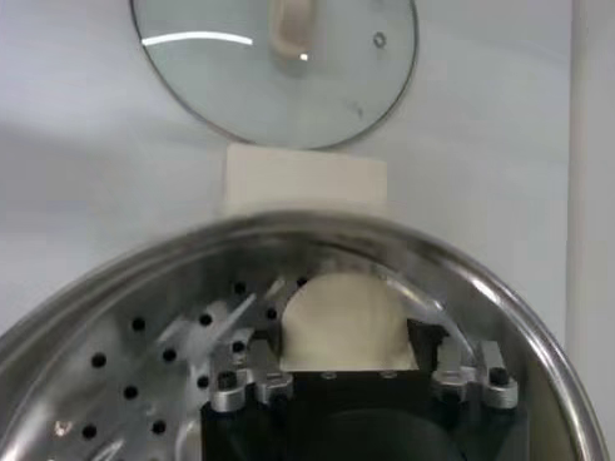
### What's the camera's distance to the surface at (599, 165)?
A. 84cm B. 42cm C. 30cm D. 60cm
B. 42cm

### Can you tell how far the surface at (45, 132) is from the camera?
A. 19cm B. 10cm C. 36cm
C. 36cm

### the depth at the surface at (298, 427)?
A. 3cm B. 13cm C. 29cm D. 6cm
B. 13cm

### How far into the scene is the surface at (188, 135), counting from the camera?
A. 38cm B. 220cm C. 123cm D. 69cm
A. 38cm

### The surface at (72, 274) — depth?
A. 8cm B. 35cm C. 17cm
B. 35cm

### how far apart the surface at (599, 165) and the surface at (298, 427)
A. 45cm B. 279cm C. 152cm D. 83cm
A. 45cm

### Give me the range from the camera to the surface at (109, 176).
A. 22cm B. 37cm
B. 37cm

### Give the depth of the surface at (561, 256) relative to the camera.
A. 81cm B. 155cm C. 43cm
C. 43cm

